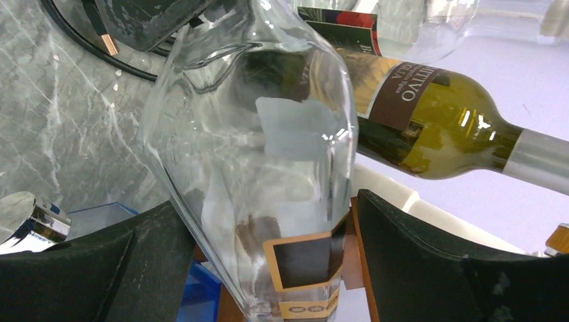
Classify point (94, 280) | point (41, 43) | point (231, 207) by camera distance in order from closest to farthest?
1. point (94, 280)
2. point (231, 207)
3. point (41, 43)

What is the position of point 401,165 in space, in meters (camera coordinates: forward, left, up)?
(0.195, -0.075, -0.004)

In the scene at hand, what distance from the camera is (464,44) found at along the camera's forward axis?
1.588 feet

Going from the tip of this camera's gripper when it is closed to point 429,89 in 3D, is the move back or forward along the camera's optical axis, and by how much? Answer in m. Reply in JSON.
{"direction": "forward", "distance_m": 0.027}

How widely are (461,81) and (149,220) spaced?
189mm

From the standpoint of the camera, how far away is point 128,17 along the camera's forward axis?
0.072 meters

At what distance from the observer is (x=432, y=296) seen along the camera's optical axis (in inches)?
2.77

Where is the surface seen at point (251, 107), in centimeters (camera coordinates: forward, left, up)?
(7.9, 1.0, 1.4)

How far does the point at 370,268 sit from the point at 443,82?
0.124 meters

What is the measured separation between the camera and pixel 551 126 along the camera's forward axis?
0.383m

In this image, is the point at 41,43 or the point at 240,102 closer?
the point at 240,102

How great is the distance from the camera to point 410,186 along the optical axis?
1.403 feet

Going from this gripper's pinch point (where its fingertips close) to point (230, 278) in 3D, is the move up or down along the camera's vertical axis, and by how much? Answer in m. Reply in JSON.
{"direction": "down", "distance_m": 0.035}

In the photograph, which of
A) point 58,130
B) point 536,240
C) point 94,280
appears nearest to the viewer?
point 94,280

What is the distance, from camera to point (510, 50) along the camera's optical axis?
449 mm

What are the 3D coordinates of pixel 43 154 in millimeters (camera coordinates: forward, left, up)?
(190, 163, 3)

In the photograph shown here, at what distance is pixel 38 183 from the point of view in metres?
0.194

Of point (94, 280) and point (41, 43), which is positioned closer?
point (94, 280)

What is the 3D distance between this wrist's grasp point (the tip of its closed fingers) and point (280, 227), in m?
0.047

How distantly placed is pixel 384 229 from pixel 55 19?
0.689 ft

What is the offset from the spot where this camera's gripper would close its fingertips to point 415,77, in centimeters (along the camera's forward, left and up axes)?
(3.4, -8.5, 7.1)

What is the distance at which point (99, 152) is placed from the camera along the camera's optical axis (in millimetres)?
216

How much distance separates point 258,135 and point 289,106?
0.012m

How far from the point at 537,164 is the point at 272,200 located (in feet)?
0.504

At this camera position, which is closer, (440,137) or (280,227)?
(280,227)

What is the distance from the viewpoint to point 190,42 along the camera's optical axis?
0.253 feet

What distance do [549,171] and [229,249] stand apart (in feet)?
0.556
